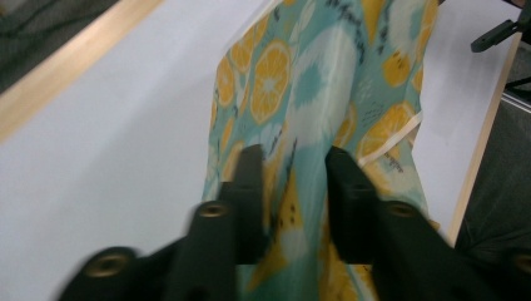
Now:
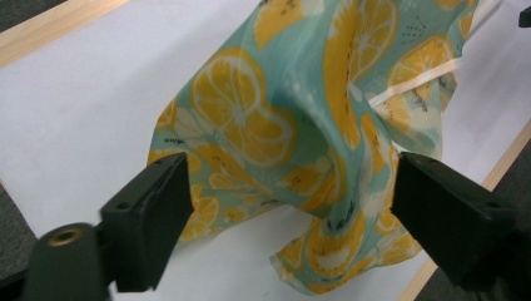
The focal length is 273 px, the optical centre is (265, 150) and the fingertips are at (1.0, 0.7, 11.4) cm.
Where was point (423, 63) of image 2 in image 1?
[388, 129]
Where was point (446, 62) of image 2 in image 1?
[409, 121]
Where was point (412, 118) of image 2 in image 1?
[390, 182]
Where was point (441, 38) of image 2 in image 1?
[399, 103]
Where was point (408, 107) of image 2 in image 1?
[384, 170]
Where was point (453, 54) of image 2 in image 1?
[414, 111]
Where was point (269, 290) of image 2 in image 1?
out of view
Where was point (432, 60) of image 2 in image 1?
[396, 124]
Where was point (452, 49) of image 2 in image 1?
[412, 107]
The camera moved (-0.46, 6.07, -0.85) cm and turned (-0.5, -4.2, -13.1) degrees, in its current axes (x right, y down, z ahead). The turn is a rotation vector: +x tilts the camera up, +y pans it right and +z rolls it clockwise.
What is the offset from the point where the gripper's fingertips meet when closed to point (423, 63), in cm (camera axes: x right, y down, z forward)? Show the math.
Match in image 1: (388, 129)
Lens distortion: small
With the camera's turn undone = (388, 129) rotated by (0.5, 4.2, 13.1) degrees = (415, 158)
Parallax in y = 158 - 63 = 95 px
Pixels from centre = 158 - 150 = 8 px
Depth = (focal length * move down - pixels from centre * move ahead) / parallax = (273 * 6.07 - 8 * (-0.85)) / 95 = (1657.11 - (-6.8)) / 95 = 1663.91 / 95 = 17.5 cm
Right of the camera = (x - centre x) * depth / focal length = (423 - 265) * 17.5 / 273 = 10.1 cm
Down from the camera = (y - centre y) * depth / focal length = (63 - 150) * 17.5 / 273 = -5.6 cm
Offset = (right, down, depth) - fingertips = (10.1, -5.6, 17.5) - (1.0, 0.7, 11.4) = (9.1, -6.3, 6.1) cm
Is that point where the fingertips would close? no
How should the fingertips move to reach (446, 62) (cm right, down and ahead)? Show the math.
Match in image 1: (409, 121)
Lens distortion: small
With the camera's turn undone = (409, 121) rotated by (0.5, 4.2, 13.1) degrees = (439, 155)
Parallax in y = 155 - 62 = 93 px
Pixels from centre = 155 - 150 = 5 px
Depth = (focal length * move down - pixels from centre * move ahead) / parallax = (273 * 6.07 - 5 * (-0.85)) / 93 = (1657.11 - (-4.25)) / 93 = 1661.36 / 93 = 17.9 cm
Right of the camera = (x - centre x) * depth / focal length = (446 - 265) * 17.9 / 273 = 11.9 cm
Down from the camera = (y - centre y) * depth / focal length = (62 - 150) * 17.9 / 273 = -5.8 cm
Offset = (right, down, depth) - fingertips = (11.9, -5.8, 17.9) - (1.0, 0.7, 11.4) = (10.9, -6.5, 6.5) cm
Is that point where the fingertips would close? no
